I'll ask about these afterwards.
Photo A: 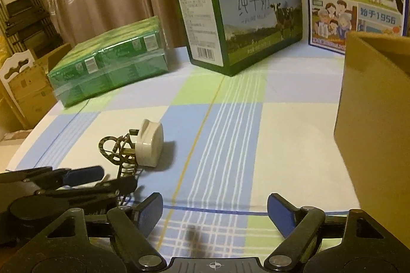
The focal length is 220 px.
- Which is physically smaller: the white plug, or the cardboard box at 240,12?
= white plug
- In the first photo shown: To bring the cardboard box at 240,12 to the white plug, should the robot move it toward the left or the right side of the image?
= left
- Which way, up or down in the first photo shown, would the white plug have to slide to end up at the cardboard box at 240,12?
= up
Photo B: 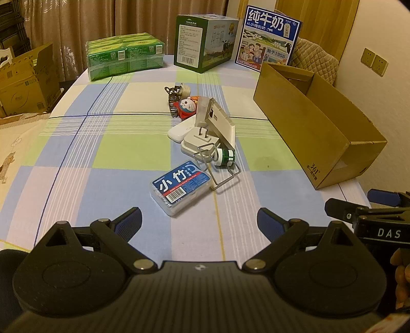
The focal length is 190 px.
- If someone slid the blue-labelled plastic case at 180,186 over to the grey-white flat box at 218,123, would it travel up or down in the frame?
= up
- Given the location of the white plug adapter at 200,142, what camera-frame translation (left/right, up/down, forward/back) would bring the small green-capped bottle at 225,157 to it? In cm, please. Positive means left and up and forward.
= [4.5, 2.7, 1.6]
